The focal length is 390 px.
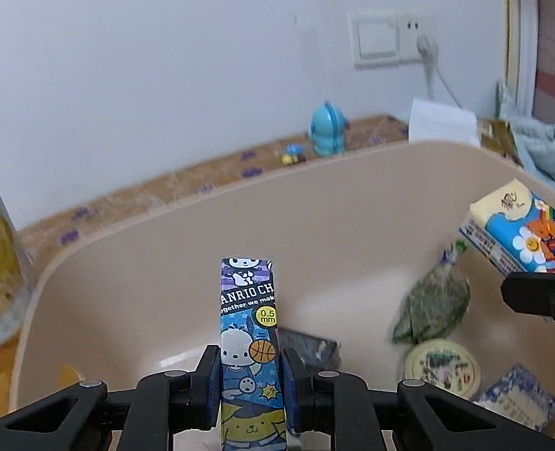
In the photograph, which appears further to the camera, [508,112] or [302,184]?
[508,112]

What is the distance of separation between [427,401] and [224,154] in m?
0.52

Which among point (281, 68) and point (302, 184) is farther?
point (281, 68)

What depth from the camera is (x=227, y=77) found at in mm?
511

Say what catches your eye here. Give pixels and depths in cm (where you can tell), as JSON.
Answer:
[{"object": "round tin", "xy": [441, 370], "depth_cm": 21.6}, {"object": "tissue pack", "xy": [529, 235], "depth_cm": 14.5}, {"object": "tall narrow cartoon pen box", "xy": [250, 354], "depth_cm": 13.0}, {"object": "blue patterned packet", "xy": [516, 402]}, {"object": "beige bin", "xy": [170, 255], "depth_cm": 23.7}, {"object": "green bag", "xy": [433, 305], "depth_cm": 25.3}]

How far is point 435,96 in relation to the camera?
0.66m

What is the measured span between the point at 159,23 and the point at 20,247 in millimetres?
321

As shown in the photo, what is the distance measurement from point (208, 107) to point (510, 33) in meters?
0.64

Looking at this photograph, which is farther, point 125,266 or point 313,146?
point 313,146

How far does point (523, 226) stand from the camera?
149 mm

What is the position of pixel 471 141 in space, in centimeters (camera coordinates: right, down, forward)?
(20.3, -9.1, 36.5)

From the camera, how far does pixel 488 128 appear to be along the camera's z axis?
1.268 feet

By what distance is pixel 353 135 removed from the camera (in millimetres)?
563

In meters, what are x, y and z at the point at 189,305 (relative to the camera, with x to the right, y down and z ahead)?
(-0.061, 0.055, 0.261)

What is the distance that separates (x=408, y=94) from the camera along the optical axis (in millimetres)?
632

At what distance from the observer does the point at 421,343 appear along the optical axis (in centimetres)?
23.6

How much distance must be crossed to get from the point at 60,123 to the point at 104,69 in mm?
92

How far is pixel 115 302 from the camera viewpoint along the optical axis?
235mm
